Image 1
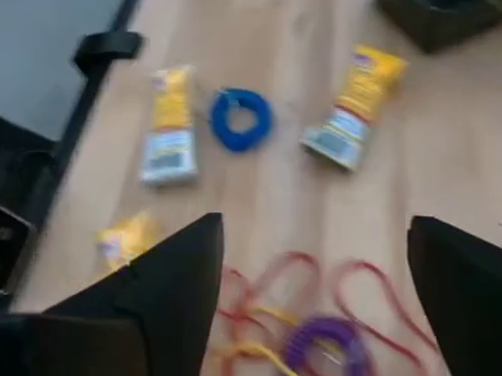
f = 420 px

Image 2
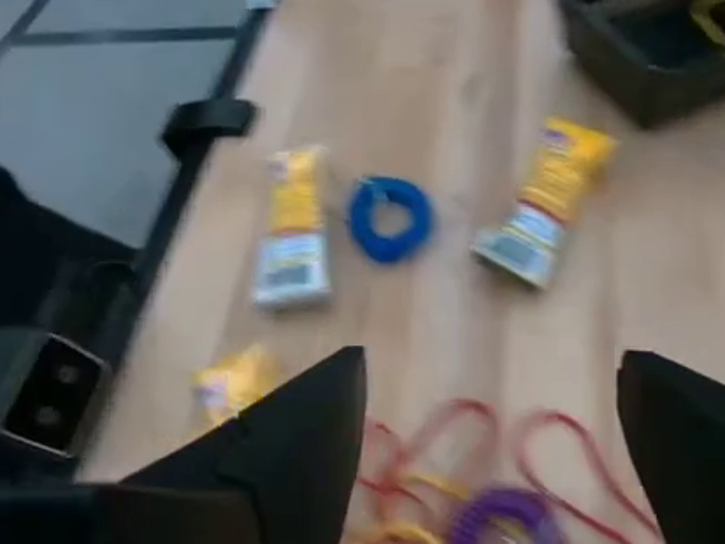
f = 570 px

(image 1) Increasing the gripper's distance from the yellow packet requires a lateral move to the left.
